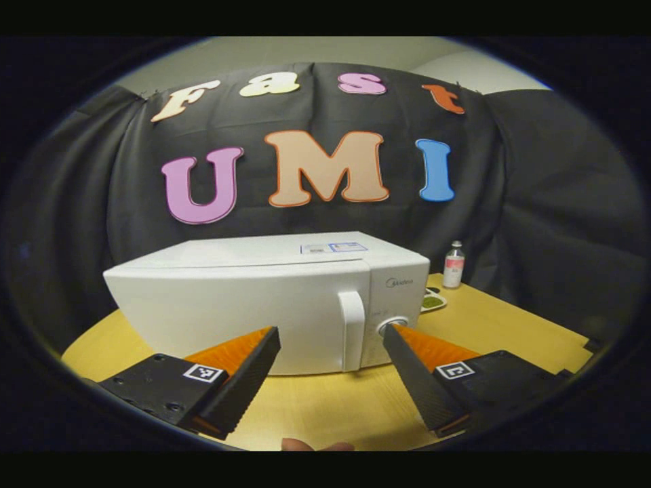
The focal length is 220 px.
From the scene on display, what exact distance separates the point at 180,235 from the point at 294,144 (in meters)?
0.490

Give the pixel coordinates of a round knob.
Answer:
[382,326]

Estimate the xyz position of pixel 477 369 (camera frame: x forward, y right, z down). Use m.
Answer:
(0.060, 0.065, 0.061)

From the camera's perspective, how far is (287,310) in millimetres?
224

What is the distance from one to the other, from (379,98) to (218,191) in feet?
2.171

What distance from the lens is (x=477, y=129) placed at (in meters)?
0.595

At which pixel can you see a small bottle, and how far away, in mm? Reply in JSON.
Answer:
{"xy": [453, 263], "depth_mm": 586}

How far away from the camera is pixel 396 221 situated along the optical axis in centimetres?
68.9

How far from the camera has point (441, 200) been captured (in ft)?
2.257

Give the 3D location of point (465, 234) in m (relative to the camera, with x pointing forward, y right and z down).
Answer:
(0.707, 0.538, -0.043)

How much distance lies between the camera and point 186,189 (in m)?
0.566

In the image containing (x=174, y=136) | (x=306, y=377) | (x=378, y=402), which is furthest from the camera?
(x=174, y=136)

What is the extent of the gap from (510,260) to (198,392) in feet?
3.282

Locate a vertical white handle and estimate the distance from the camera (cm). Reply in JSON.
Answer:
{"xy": [352, 331], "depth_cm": 21.6}

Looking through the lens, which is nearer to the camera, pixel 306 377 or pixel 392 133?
pixel 306 377

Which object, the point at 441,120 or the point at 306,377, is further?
the point at 441,120

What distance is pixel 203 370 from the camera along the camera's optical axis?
0.066 metres

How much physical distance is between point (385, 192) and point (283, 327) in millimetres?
582

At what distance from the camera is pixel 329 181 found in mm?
628

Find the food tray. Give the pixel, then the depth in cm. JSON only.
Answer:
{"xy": [430, 301], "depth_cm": 52.5}

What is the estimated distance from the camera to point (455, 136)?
2.073 ft

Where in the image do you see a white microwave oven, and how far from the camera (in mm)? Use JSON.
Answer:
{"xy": [245, 306], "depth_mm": 216}
